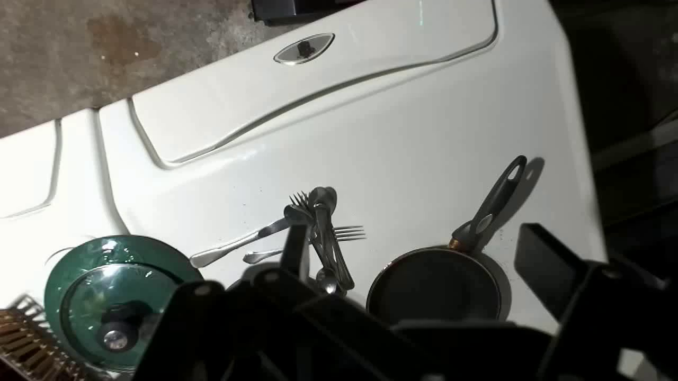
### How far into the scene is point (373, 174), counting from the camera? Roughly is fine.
It's about 0.56 m away.

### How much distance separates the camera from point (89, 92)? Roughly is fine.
1.27 m from the camera.

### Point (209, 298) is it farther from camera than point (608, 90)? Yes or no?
no

